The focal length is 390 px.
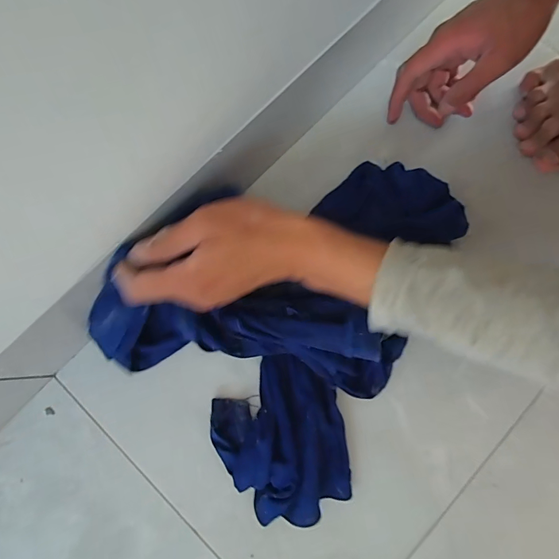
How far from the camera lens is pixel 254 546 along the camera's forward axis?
33.6 cm

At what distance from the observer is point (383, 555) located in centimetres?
33.3

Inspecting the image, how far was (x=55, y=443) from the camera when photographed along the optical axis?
35.6 centimetres

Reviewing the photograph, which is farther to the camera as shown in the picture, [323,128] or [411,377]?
[323,128]

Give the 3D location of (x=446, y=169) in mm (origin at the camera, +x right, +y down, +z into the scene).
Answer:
(173, -114, 407)

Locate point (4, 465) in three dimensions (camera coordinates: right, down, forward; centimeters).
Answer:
(-24.8, 16.7, 35.4)

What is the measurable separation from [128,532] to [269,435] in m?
0.160

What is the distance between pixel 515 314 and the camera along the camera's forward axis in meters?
0.234

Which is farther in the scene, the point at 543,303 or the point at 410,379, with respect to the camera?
the point at 410,379

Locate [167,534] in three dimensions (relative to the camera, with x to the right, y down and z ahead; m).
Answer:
(-0.098, 0.222, 0.343)

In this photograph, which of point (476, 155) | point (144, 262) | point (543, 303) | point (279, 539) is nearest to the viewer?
point (543, 303)

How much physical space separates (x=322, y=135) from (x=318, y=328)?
212 millimetres

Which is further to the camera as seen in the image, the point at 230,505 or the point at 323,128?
the point at 323,128

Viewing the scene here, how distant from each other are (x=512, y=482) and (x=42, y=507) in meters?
0.417

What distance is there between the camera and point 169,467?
35.3 cm

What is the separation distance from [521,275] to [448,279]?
1.76 inches

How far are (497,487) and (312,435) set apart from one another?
17.4 cm

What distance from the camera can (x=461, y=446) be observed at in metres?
0.354

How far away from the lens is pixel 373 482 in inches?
13.58

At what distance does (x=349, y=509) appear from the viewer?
340 mm

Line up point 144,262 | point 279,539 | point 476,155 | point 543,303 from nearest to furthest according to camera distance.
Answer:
point 543,303 < point 144,262 < point 279,539 < point 476,155

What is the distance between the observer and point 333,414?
1.124 ft
